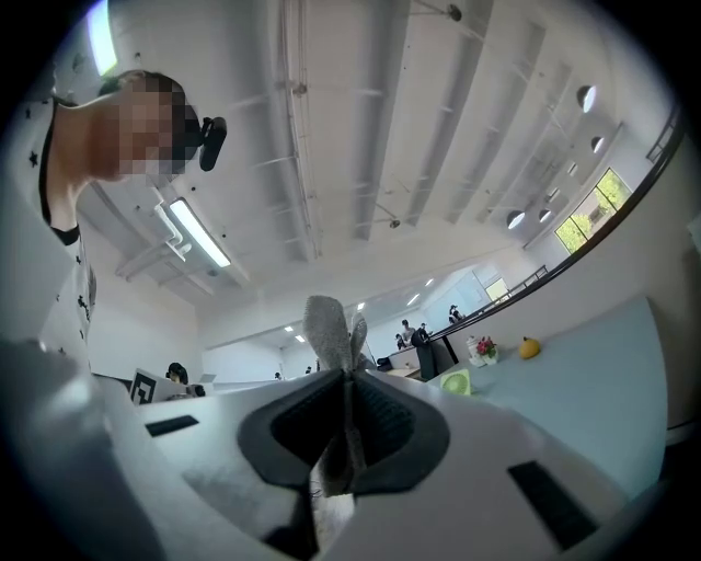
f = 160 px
[request] What's the distance to pixel (313,141) from the camera position (meters)? Round it. Use a full sentence.
[reply] From where the picture was taken, pixel (313,141) is about 1.7 m away.
[request] What's the distance to the fan @ (455,381) from the camera position (meters)? Round it. Use a full sentence.
[reply] The fan @ (455,381) is at a depth of 0.5 m.
[request] Is pixel (282,359) more remote from the camera than pixel (323,191)? Reply YES or NO.
[reply] YES
[request] Say the depth of the cloth @ (331,334). In meters, please. Round it. Use a full sentence.
[reply] From where the picture was taken, the cloth @ (331,334) is about 0.1 m away.
[request] Which sits further from the lens, pixel (220,310) or pixel (240,194)? Use a full sentence.
[reply] As for pixel (240,194) and pixel (220,310), the farther away is pixel (220,310).
[request] What's the distance from my viewpoint to pixel (374,311) (meters)? Round it. Use a full sentence.
[reply] The distance from the camera to pixel (374,311) comes out to 5.4 m.
[request] Along the viewing direction, how far away is pixel (393,320) (meters)? Round it. Use a full sentence.
[reply] Pixel (393,320) sits 5.3 m from the camera.
[request] What distance is there between pixel (323,191) and the cloth @ (331,334) (meters)? Round it. Tell me briefly.
[reply] Straight-line distance, pixel (323,191) to the cloth @ (331,334): 2.8 m.
